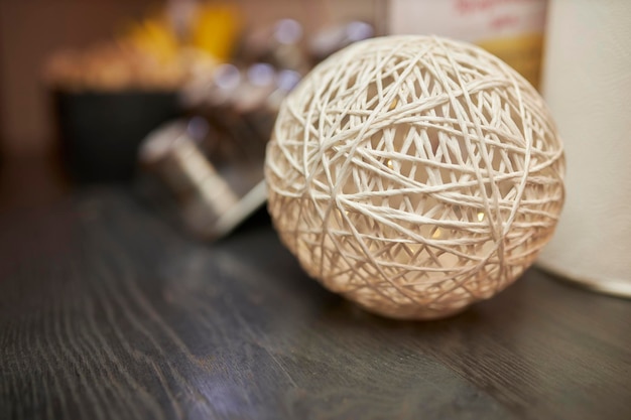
**How wide is the decorative yarn ball seen at x=414, y=175 from the gripper's point of view, in cm? Answer in JSON.**
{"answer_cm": 12.3}

**I need the width of the black pot. Measure in cm. Answer in JSON.**
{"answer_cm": 11.1}

**what's the real distance the decorative yarn ball seen at x=414, y=175 to the black pot seen at x=108, y=130
Measure in cm. Answer in JSON.**
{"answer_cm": 40.7}

